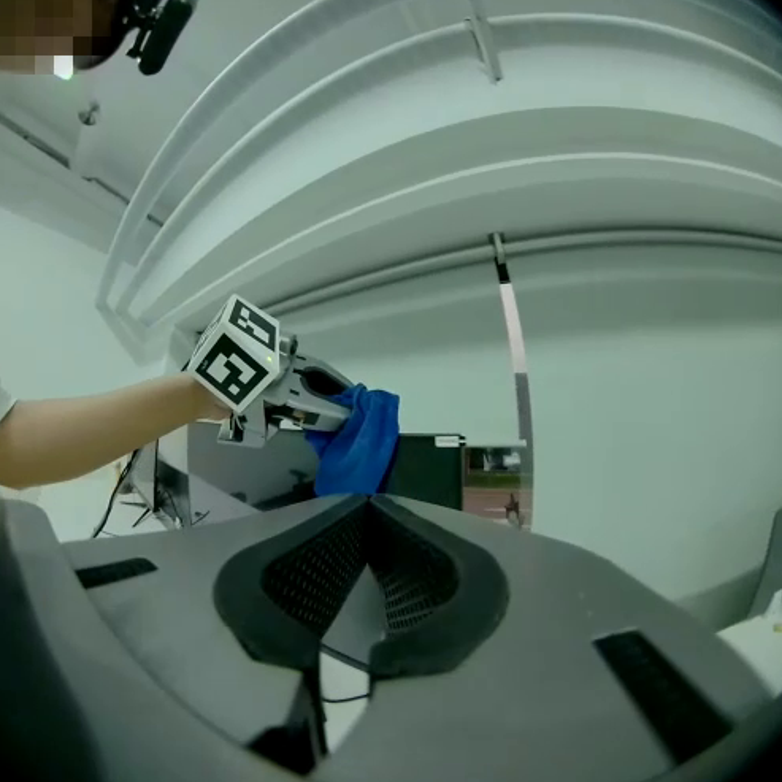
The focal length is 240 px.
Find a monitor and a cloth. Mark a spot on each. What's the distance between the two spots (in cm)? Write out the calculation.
Monitor: at (416, 470), depth: about 24.4 cm
Cloth: at (359, 440), depth: about 26.2 cm
Gap in the image plane: about 6.8 cm
Depth gap = 26.2 - 24.4 = 1.8 cm
Total distance = sqrt(gap in the image plane^2 + depth gap^2) = sqrt(6.8^2 + 1.8^2) = 7.0 cm
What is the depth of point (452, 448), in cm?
23.1
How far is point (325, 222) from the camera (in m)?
0.791
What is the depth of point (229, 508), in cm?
40.3
